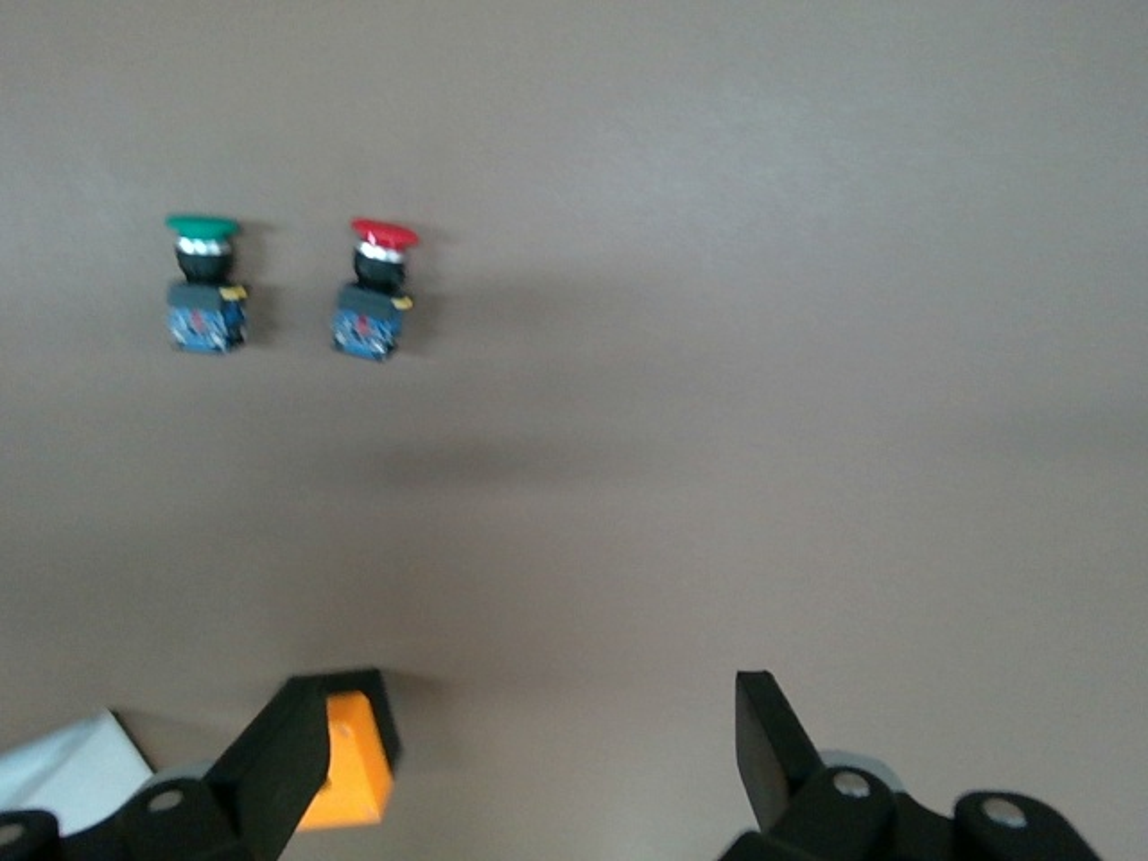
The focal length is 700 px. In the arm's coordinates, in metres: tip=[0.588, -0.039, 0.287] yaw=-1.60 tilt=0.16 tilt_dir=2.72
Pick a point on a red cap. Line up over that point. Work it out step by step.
Red cap: pixel (397, 237)
Spot straight below the gripper: (583, 408)
Error right in the picture ≈ -0.105 m
Error up in the picture ≈ 0.107 m
Picture right, in the arm's axes = (cos(yaw), sin(yaw)) = (cos(-1.60), sin(-1.60)) = (-0.029, -1.000)
Picture up, in the arm's axes = (-sin(yaw), cos(yaw)) = (1.000, -0.029)
Move = error right × picture right + error up × picture up = -0.105 × (-0.029, -1.000) + 0.107 × (1.000, -0.029) = (0.110, 0.102) m
Target = tip + move = (0.588, -0.039) + (0.110, 0.102) = (0.698, 0.063) m
Distance to move = √(0.110² + 0.102²) = 0.150 m
Lined up before moving (within 0.02 m)? 0.150 ≥ 0.02, so no
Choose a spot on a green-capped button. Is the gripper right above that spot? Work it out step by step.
Green-capped button: pixel (208, 228)
Spot straight below the gripper: (583, 408)
Error right in the picture ≈ -0.215 m
Error up in the picture ≈ 0.114 m
Picture right, in the arm's axes = (cos(yaw), sin(yaw)) = (cos(-1.60), sin(-1.60)) = (-0.029, -1.000)
Picture up, in the arm's axes = (-sin(yaw), cos(yaw)) = (1.000, -0.029)
Move = error right × picture right + error up × picture up = -0.215 × (-0.029, -1.000) + 0.114 × (1.000, -0.029) = (0.120, 0.212) m
Target = tip + move = (0.588, -0.039) + (0.120, 0.212) = (0.708, 0.173) m
Distance to move = √(0.120² + 0.212²) = 0.244 m
Lined up (within 0.02 m)? 0.244 ≥ 0.02, so no
